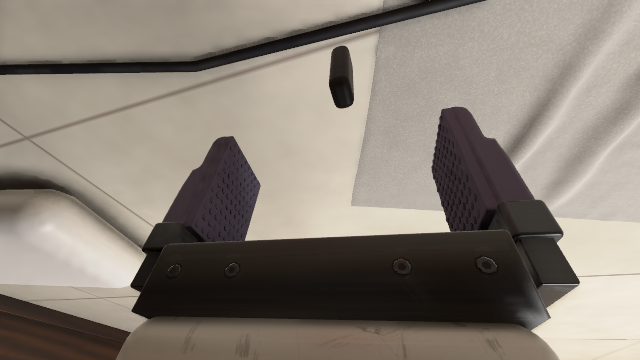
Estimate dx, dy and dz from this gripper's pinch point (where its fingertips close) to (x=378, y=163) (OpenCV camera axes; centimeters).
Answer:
(7.0, -0.8, 21.2)

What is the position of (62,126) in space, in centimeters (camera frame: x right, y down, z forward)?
(-33.3, -6.9, 33.2)

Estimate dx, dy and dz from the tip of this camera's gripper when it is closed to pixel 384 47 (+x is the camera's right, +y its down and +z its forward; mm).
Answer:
(51, -106, 102)

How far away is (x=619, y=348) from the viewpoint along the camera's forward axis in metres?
0.98

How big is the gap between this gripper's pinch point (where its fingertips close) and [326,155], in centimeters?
21.0

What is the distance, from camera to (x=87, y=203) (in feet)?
1.53

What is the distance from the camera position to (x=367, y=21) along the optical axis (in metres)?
0.21

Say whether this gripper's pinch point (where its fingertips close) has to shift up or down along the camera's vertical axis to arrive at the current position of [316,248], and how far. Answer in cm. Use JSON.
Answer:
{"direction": "down", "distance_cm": 3.1}

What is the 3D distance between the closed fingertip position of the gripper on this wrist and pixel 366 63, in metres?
0.16

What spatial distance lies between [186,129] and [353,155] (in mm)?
214

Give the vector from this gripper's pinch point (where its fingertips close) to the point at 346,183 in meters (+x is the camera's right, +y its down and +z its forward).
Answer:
(0.031, 0.019, 0.248)

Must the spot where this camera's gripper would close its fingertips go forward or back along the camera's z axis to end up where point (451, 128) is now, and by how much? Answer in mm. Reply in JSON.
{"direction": "back", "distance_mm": 32}

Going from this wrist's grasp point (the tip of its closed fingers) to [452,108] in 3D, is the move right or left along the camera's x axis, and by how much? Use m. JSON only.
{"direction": "right", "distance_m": 0.046}

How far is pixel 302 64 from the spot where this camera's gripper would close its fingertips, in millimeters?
159

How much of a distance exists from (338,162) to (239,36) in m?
0.18

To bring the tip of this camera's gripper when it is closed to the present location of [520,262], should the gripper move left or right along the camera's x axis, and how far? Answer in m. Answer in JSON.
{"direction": "right", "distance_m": 0.035}

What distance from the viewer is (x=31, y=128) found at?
338mm

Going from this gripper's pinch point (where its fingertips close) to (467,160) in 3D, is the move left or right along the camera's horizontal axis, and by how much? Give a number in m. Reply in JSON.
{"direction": "right", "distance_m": 0.041}

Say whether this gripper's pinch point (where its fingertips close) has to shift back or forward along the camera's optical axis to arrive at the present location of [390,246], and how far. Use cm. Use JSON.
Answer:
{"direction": "back", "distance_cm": 6.7}

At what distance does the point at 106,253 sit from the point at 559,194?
746mm
